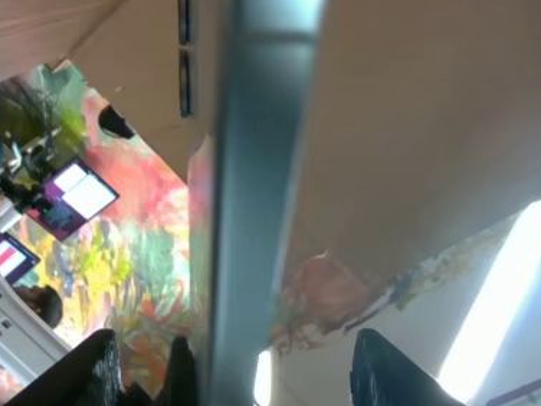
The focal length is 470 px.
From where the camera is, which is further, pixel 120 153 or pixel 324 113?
pixel 120 153

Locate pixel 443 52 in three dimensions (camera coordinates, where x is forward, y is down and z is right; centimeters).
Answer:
(81.6, -26.1, 29.9)

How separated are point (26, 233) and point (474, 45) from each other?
7.755ft

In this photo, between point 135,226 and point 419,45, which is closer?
point 419,45

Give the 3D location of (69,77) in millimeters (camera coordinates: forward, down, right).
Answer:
(2179, -611, -974)

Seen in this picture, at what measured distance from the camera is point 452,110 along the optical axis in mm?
870

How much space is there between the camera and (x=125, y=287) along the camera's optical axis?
106.94 inches

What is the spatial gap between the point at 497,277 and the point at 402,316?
2.725 feet

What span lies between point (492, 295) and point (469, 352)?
0.303 metres

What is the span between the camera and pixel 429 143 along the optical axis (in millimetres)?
907

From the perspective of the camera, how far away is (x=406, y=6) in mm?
780

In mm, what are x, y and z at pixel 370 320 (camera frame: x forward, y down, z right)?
(3099, 757, 641)

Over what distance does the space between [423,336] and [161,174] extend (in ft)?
5.791

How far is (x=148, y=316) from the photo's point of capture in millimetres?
2851

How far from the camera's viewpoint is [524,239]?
235.3 centimetres

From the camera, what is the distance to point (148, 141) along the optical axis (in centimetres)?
93.7

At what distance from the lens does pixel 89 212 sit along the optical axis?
2.391m

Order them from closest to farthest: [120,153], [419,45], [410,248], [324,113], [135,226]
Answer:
[419,45]
[324,113]
[410,248]
[120,153]
[135,226]

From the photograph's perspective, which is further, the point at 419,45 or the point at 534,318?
the point at 534,318

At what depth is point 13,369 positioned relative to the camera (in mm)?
414

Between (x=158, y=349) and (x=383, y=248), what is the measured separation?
7.632 ft

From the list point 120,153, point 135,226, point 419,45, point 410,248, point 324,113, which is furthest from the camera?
point 135,226

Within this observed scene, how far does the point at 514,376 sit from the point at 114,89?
2.457 metres
